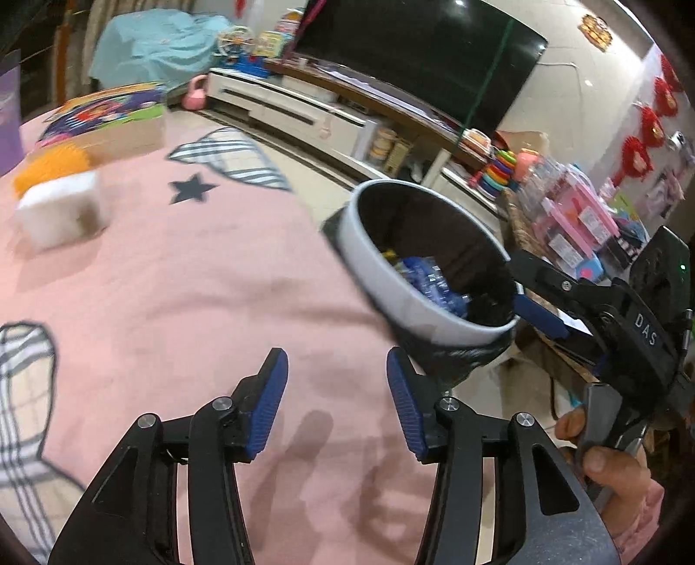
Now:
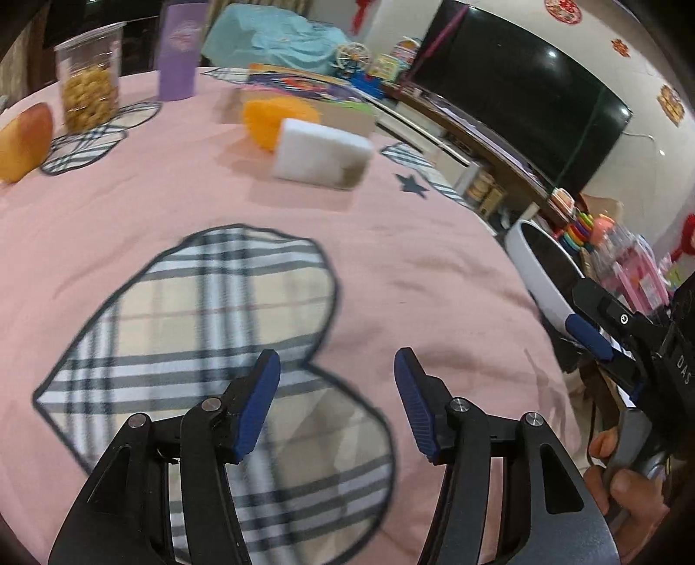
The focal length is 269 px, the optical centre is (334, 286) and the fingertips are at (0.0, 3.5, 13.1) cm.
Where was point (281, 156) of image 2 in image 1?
[28, 231]
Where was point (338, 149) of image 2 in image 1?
[62, 205]
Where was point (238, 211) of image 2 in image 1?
[8, 307]
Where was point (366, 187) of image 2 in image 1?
[122, 222]
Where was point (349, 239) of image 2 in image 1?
[80, 305]
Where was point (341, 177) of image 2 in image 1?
[81, 228]
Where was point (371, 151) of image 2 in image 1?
[88, 192]
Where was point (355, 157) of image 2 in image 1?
[78, 204]
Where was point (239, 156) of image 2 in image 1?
[22, 234]
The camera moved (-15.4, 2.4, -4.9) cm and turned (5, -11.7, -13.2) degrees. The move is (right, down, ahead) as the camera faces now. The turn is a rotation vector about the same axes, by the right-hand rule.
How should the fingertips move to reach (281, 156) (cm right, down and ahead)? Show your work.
Same point in image 1: (28, 231)
Lens distortion: too large to triangulate
Depth by eye ≈ 20.0 cm
Right of the camera ≈ -4.3 cm
Down from the camera ≈ -10.7 cm
From the fingertips = (right, down, depth) − fingertips = (-4.3, -10.7, 20.0) − (0.0, 3.5, 13.1) = (-4.3, -14.2, 6.9) cm
Between the fingers? no
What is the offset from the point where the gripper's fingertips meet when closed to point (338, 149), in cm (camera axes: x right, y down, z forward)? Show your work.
Same point in image 1: (62, 205)
Lens distortion: too large to triangulate
Depth by eye ≈ 20.0 cm
Right of the camera ≈ 0.3 cm
Down from the camera ≈ -11.2 cm
From the fingertips = (right, down, depth) − fingertips = (0.3, -11.2, 20.0) − (0.0, 3.5, 13.1) = (0.3, -14.7, 6.9) cm
Between the fingers? no
